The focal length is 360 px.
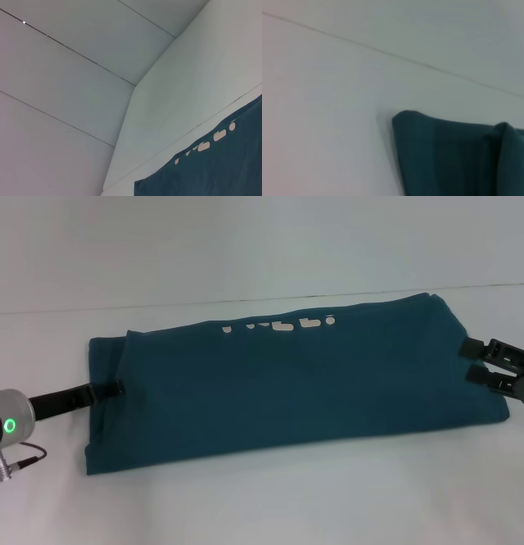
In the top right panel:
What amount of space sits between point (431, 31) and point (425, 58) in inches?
2.05

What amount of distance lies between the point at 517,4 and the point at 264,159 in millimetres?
474

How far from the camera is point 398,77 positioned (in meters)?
0.30

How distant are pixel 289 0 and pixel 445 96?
15.5 centimetres

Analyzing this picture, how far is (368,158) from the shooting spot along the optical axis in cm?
22.7

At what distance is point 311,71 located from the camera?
0.845ft

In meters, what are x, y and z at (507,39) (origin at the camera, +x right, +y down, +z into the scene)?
(0.143, -0.073, 0.444)

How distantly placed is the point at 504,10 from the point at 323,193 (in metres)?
0.41

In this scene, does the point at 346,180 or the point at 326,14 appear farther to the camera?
the point at 326,14

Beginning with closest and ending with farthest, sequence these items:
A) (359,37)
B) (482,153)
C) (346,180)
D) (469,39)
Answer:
(346,180)
(482,153)
(359,37)
(469,39)

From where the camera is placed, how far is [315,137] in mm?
221

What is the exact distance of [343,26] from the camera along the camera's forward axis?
0.31 m

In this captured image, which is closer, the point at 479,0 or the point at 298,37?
the point at 298,37

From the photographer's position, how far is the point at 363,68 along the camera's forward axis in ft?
0.93

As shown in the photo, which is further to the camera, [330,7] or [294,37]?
[330,7]

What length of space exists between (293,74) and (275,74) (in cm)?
1.2

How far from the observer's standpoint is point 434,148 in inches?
9.96

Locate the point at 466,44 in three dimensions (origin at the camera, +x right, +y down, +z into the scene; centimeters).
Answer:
(8.1, -5.9, 38.8)

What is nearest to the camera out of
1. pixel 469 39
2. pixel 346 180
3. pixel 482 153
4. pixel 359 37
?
pixel 346 180

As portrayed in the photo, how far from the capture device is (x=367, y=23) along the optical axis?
332 mm

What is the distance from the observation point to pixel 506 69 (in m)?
0.39

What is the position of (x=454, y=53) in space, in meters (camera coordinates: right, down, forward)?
(0.062, -0.046, 0.363)

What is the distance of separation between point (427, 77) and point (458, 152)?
82 millimetres
